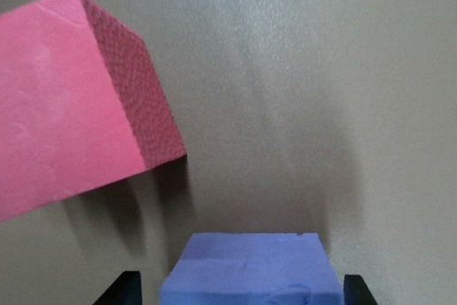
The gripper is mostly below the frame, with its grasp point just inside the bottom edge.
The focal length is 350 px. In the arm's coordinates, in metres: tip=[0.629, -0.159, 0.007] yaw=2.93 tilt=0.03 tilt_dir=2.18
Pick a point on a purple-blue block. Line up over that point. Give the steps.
Purple-blue block: pixel (250, 302)
Spot straight below the gripper: (243, 292)
Error right in the picture ~ 0.006 m
Error up in the picture ~ 0.021 m, ignoring height (the point only appears below the landing spot because of the viewpoint)
Picture right, in the arm's axes = (cos(yaw), sin(yaw)) = (cos(2.93), sin(2.93)) = (-0.978, 0.210)
Picture up, in the arm's axes = (-sin(yaw), cos(yaw)) = (-0.210, -0.978)
Move = error right * picture right + error up * picture up = 0.006 * (-0.978, 0.210) + 0.021 * (-0.210, -0.978) = (-0.010, -0.019) m
New position = tip + move = (0.629, -0.159) + (-0.010, -0.019) = (0.619, -0.178) m
Distance to move = sqrt((-0.010)**2 + (-0.019)**2) = 0.021 m
Lined up to begin with (within 0.02 m)? 0.021 >= 0.02, so no
